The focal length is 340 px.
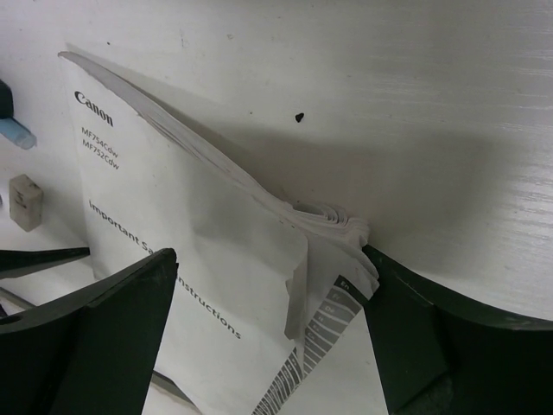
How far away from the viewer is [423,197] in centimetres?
12.6

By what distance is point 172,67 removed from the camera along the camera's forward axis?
0.479 feet

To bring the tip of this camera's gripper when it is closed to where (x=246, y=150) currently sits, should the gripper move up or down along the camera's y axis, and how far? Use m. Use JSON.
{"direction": "up", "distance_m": 0.046}

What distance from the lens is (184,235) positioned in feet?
0.593

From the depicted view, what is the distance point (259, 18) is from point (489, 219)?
0.107 metres

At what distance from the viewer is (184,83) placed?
147 mm

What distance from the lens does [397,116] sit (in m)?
0.115

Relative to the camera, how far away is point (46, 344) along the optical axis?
66 millimetres

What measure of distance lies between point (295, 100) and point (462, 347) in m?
0.098

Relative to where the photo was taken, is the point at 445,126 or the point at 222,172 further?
the point at 222,172

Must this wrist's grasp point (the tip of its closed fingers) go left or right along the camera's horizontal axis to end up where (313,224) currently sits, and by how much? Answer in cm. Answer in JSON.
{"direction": "right", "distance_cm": 1.9}

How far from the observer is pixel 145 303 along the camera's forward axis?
0.374ft

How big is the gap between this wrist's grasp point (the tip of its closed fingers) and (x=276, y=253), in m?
0.013

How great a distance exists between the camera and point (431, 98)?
0.353 feet

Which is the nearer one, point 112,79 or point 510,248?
point 510,248

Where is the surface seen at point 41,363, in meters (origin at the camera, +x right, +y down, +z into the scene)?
(-0.046, 0.030, 0.065)

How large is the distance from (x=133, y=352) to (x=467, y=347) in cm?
9.2

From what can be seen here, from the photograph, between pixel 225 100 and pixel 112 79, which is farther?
pixel 112 79

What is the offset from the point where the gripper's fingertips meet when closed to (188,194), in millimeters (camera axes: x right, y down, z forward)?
(-37, -26, 13)

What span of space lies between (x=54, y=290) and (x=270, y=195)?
0.345 meters

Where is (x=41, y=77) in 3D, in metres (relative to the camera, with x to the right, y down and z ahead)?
(-0.133, -0.074, 0.189)

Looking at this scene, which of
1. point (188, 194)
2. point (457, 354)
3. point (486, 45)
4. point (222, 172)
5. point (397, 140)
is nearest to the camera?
point (457, 354)

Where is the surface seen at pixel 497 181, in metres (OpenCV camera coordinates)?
(0.072, -0.009, 0.112)

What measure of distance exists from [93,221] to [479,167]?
239 mm

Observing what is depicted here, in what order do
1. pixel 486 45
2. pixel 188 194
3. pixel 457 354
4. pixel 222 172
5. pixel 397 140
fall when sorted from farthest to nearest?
pixel 188 194 → pixel 222 172 → pixel 397 140 → pixel 486 45 → pixel 457 354

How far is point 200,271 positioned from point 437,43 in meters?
0.149

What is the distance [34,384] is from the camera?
0.064 metres
